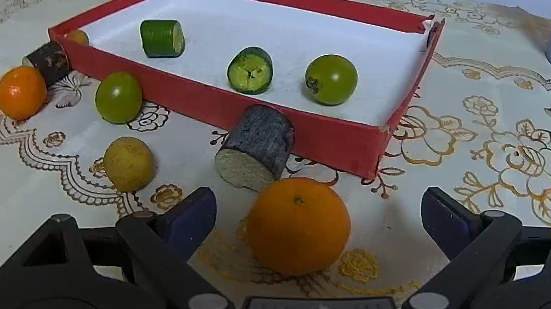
> Is this statement false or true: the yellow fruit @ (129, 163) is not to the left of the green fruit @ (331, 79)?
[a] false [b] true
[a]
> If a gradient fades the image to black at its bottom edge, which of the green fruit @ (331, 79) or the yellow fruit @ (129, 163) would be dimmed more?
[a] the green fruit [b] the yellow fruit
[b]
> Mirror the photo across its vertical centre line. From the green fruit @ (331, 79), which way is the yellow fruit @ (129, 163) now, right or left?
[a] right [b] left
[a]
> Going from the top of the image toward the bottom, which do you get to later: the green fruit @ (331, 79) or the yellow fruit @ (129, 163)?
[a] the green fruit [b] the yellow fruit
[b]
